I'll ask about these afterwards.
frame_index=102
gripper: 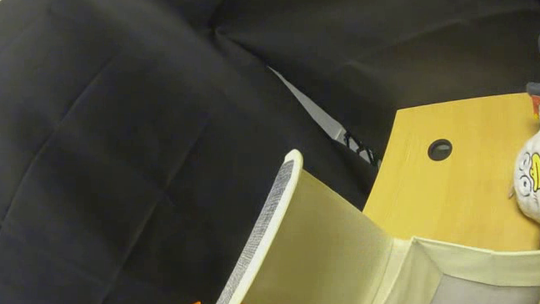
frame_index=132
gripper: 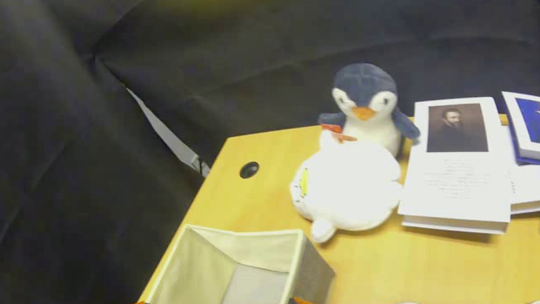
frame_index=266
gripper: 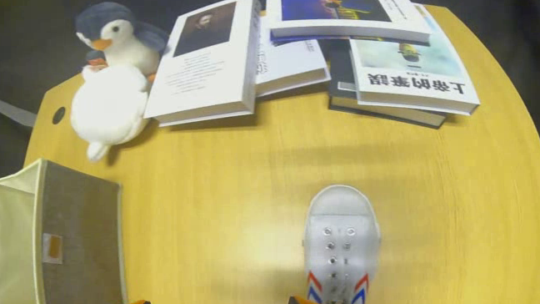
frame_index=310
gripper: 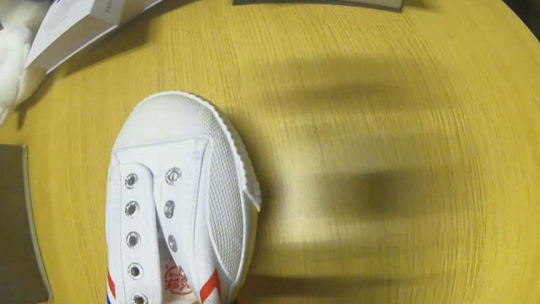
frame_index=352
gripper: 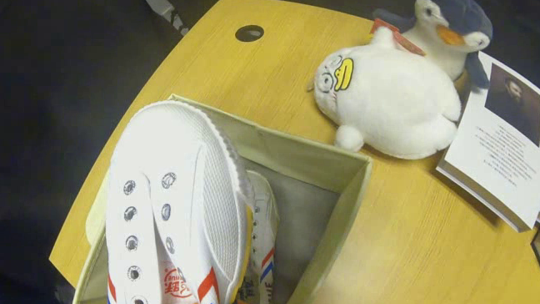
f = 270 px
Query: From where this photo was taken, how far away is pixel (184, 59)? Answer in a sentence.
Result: It's 48.8 cm away.
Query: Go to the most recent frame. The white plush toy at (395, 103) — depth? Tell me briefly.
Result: 27.2 cm from the camera.
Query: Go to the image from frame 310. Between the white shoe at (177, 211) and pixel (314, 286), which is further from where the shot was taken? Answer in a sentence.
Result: I'd go with pixel (314, 286).
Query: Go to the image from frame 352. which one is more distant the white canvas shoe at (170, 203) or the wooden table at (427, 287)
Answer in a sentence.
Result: The wooden table is the more distant one.
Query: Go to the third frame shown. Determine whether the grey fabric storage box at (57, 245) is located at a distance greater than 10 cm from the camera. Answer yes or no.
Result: yes
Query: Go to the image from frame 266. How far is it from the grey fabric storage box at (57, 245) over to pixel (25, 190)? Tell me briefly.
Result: Roughly 18.8 cm in a straight line.
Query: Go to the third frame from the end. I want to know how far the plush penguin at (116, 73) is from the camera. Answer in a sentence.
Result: The depth is 36.8 cm.
